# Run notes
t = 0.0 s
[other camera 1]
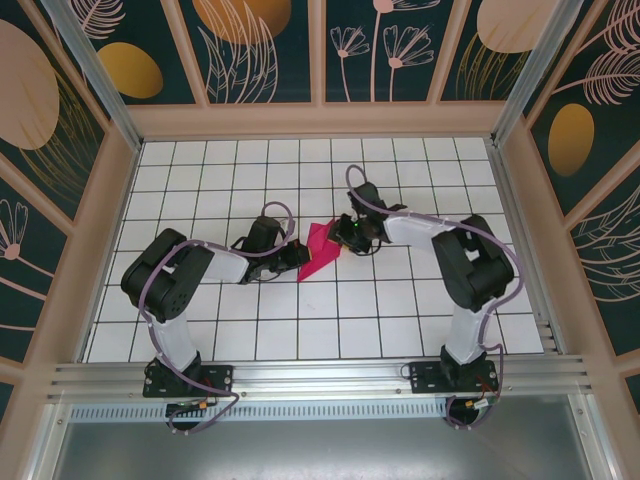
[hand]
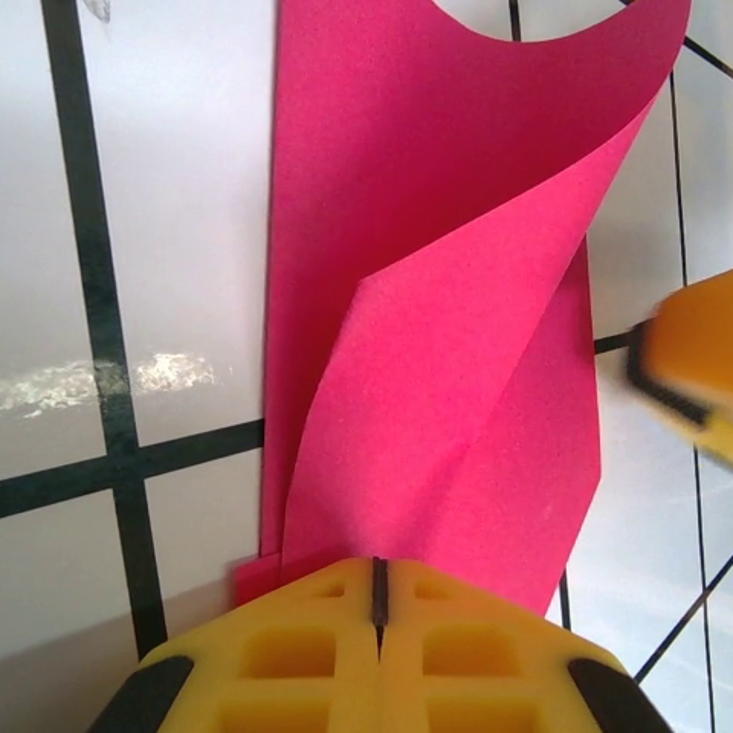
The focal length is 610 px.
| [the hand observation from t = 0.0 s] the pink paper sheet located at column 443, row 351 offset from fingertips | 10 mm right; 31 mm up; 21 mm forward |
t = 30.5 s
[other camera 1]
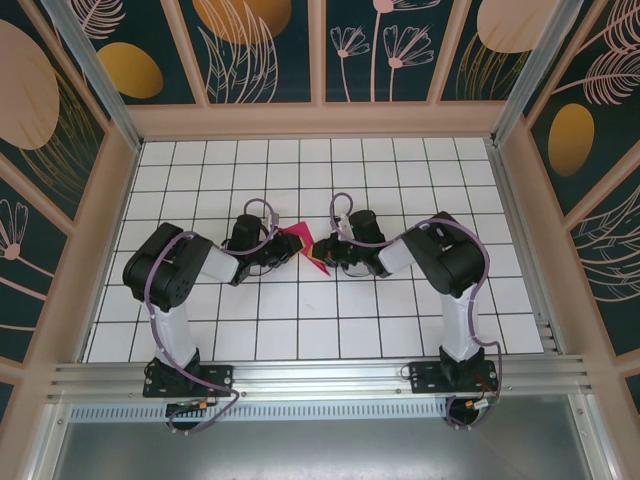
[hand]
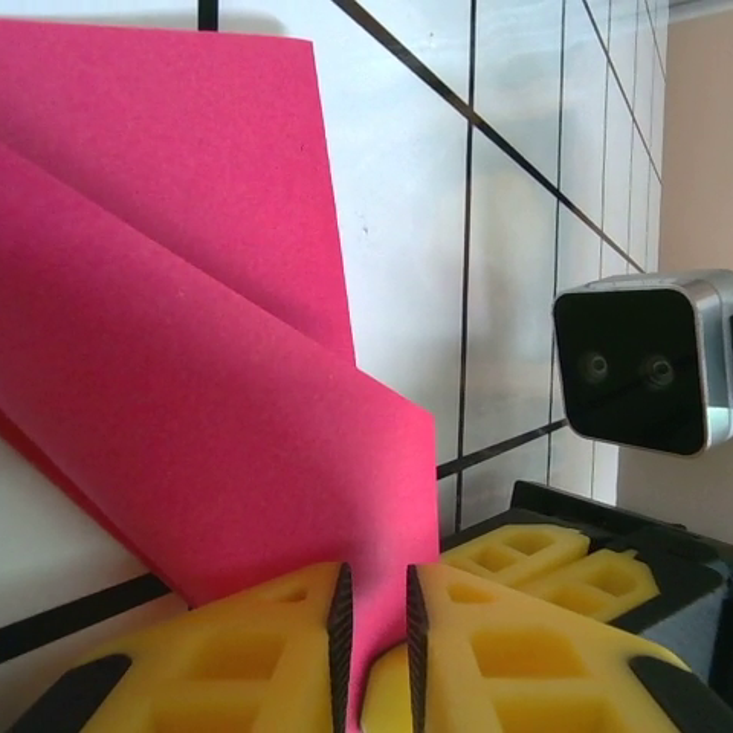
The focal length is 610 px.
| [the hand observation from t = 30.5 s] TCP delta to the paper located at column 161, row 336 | 26 mm left; 45 mm up; 4 mm back |
